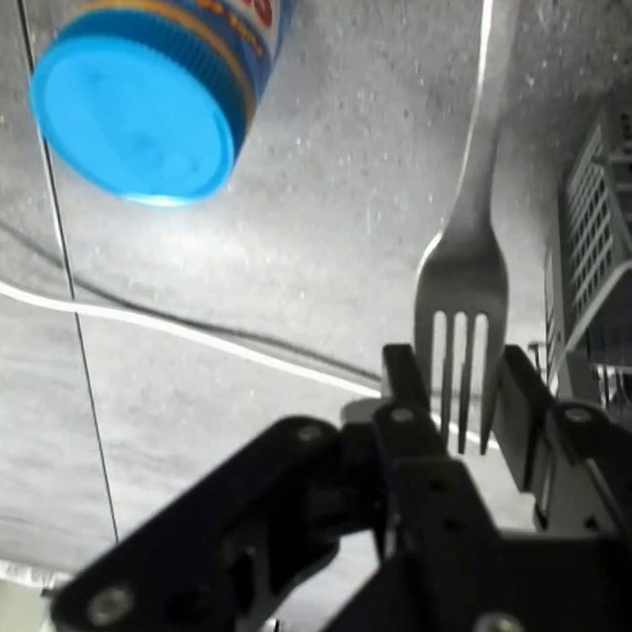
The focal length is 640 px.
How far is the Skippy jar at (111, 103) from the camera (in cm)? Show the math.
True size ≈ 7.8 cm
Edge pixels: (31, 103), (257, 103)
Apparent size = 257 - 31 = 226 px
Distance from the camera = focal length × true size / apparent size = 640 × 7.8 / 226 = 22.1 cm
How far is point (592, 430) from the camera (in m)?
0.122
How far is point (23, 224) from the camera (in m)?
0.480
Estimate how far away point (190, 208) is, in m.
0.433
